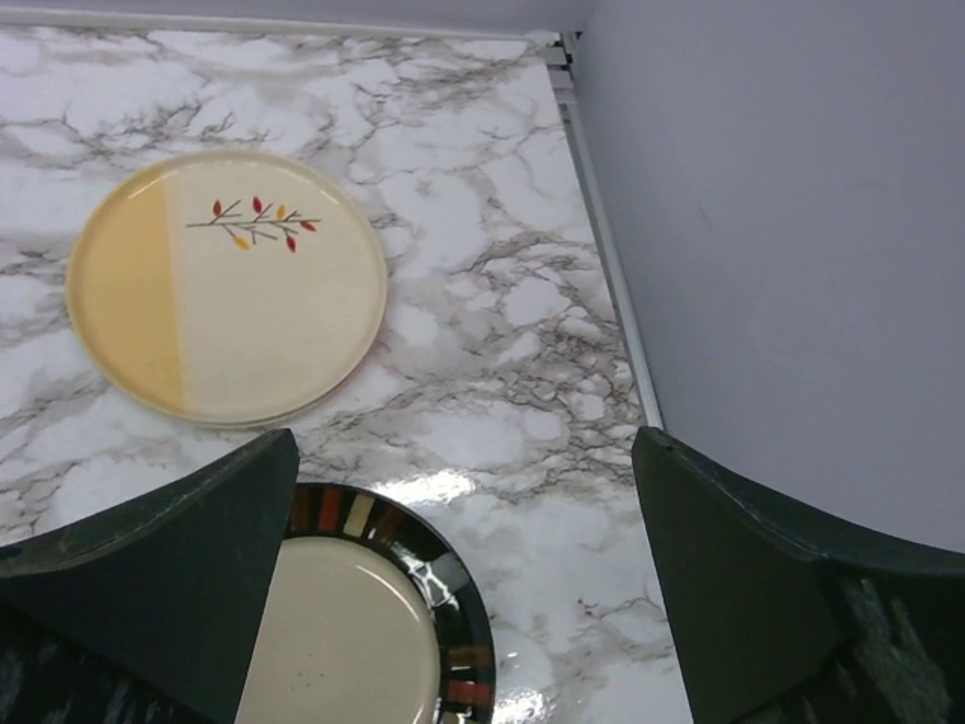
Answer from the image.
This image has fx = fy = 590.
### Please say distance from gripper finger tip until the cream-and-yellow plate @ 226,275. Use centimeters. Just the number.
33.3

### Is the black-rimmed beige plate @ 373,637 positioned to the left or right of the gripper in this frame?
left

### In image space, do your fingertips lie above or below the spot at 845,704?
above

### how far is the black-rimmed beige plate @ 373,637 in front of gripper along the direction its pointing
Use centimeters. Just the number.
2.6

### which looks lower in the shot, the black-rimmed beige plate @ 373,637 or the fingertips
the black-rimmed beige plate @ 373,637

